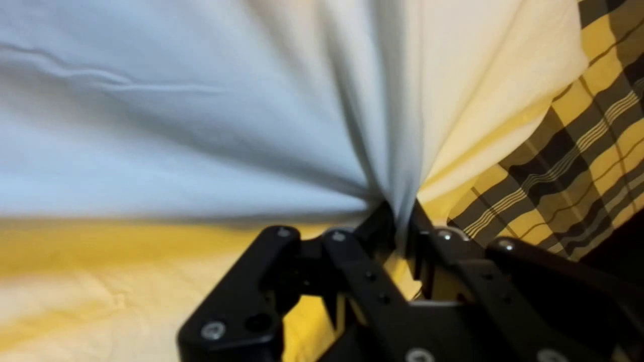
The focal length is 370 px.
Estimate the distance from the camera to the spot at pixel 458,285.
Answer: It's roughly 0.099 meters from the lens.
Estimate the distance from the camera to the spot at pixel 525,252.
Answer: It's roughly 0.116 meters from the lens.
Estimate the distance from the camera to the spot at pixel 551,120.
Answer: It's roughly 0.753 meters from the lens.
